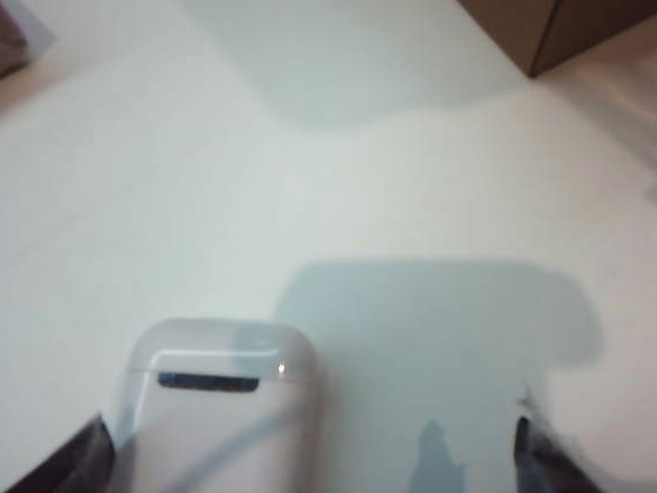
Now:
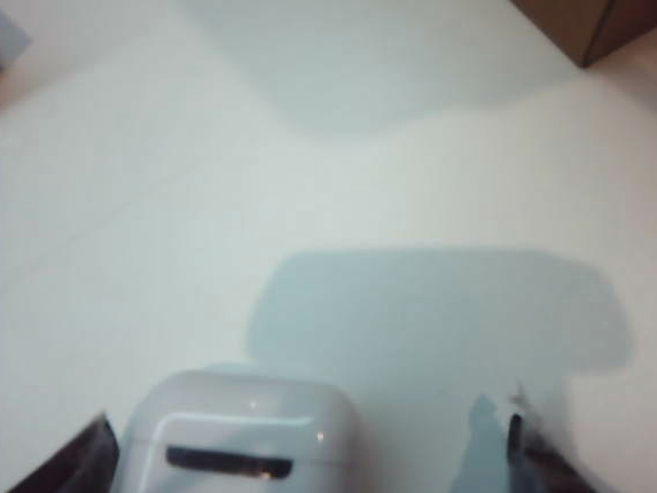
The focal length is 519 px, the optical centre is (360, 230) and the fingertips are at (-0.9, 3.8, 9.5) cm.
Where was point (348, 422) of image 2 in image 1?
[306, 353]
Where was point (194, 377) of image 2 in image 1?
[180, 323]
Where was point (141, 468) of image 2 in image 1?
[139, 389]
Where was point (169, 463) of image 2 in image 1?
[161, 385]
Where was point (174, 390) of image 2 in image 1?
[164, 333]
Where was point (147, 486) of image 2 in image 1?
[144, 402]
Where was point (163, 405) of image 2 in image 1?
[155, 344]
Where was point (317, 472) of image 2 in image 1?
[278, 387]
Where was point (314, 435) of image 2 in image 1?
[278, 362]
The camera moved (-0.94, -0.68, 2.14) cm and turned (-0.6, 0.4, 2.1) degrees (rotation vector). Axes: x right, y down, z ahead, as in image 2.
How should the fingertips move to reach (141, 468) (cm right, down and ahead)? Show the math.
In image 1: (139, 389)
Lens distortion: small
With the camera's turn undone = (139, 389) rotated by (0.6, -0.4, -2.1) degrees = (141, 392)
Shift in y = 392 - 468 = -76 px
Pixels from centre = 392 - 230 = 162 px
Depth = (focal length × move down - pixels from centre × move ahead) / shift = (519 × (-0.68) - 162 × 2.14) / (-76) = (-352.92 - 346.68) / (-76) = -699.6 / (-76) = 9.2 cm
Right of the camera = (x - centre x) × depth / focal length = (141 - 360) × 9.2 / 519 = -3.9 cm
Down from the camera = (y - centre y) × depth / focal length = (468 - 230) × 9.2 / 519 = 4.2 cm
Offset = (right, down, depth) - fingertips = (-3.9, 4.2, 9.2) - (-0.9, 3.8, 9.5) = (-3.0, 0.4, -0.3) cm
Would closing now pinch that exact spot? maybe
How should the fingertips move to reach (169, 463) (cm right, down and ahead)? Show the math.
In image 1: (161, 385)
Lens distortion: small
With the camera's turn undone = (161, 385) rotated by (0.6, -0.4, -2.1) degrees = (163, 387)
Shift in y = 387 - 463 = -76 px
Pixels from centre = 387 - 230 = 157 px
Depth = (focal length × move down - pixels from centre × move ahead) / shift = (519 × (-0.68) - 157 × 2.14) / (-76) = (-352.92 - 335.98) / (-76) = -688.9 / (-76) = 9.1 cm
Right of the camera = (x - centre x) × depth / focal length = (169 - 360) × 9.1 / 519 = -3.3 cm
Down from the camera = (y - centre y) × depth / focal length = (463 - 230) × 9.1 / 519 = 4.1 cm
Offset = (right, down, depth) - fingertips = (-3.3, 4.1, 9.1) - (-0.9, 3.8, 9.5) = (-2.4, 0.3, -0.4) cm
Would closing now pinch that exact spot? maybe
